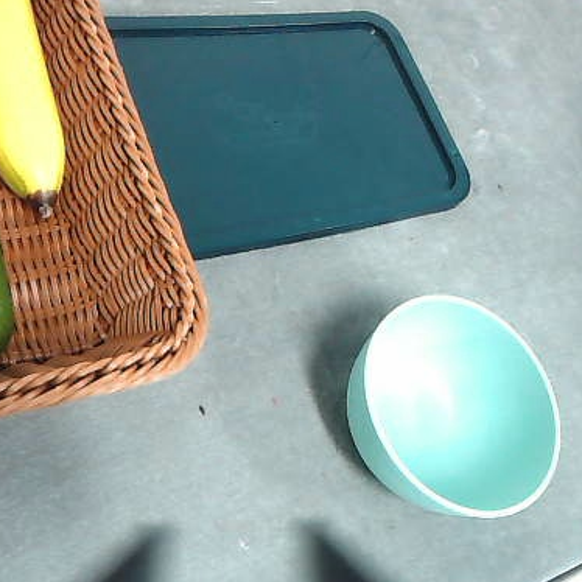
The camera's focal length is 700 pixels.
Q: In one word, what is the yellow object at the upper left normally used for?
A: Eating
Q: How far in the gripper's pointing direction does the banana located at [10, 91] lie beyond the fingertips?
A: Around 26.2cm.
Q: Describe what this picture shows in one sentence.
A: A brown wicker basket with a yellow banana and part of something green in it sits on a gray surface beside a dark teal tray and an empty mint-green bowl.
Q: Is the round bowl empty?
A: Yes, it's empty.
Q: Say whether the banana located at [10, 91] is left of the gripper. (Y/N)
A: Y.
